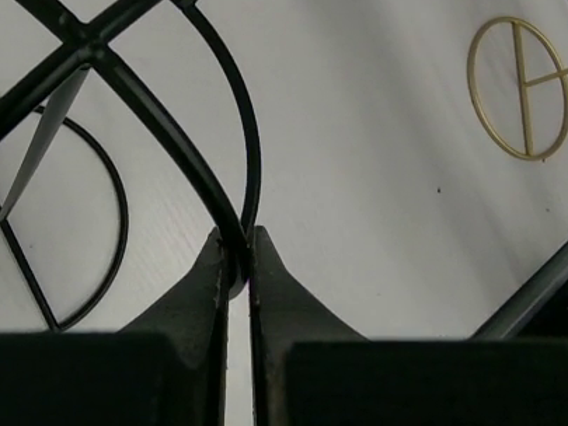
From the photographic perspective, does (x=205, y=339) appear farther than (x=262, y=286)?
No

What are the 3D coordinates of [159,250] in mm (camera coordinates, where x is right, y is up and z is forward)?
(-80, -23, 346)

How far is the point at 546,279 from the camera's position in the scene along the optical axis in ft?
1.726

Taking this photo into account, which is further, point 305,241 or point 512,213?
point 512,213

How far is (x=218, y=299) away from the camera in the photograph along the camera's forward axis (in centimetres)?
9.8

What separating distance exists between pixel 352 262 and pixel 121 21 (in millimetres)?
342

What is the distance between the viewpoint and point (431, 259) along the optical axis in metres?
0.464

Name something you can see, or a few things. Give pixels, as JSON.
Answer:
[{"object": "gold wire stand", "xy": [521, 88]}, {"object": "black wire stand", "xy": [80, 34]}]

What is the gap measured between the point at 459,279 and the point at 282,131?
20.3 centimetres

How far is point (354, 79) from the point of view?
44.1 cm

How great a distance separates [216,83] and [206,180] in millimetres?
283

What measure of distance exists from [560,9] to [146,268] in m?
0.527

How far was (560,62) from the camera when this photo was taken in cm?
57.9

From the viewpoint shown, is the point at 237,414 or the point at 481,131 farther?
the point at 481,131

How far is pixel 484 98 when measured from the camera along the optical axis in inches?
20.44

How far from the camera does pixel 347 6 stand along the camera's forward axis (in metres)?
0.445

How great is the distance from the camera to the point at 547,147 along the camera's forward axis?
55.8 cm

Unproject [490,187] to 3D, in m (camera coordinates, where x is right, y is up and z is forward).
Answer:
(0.185, 0.025, 0.510)
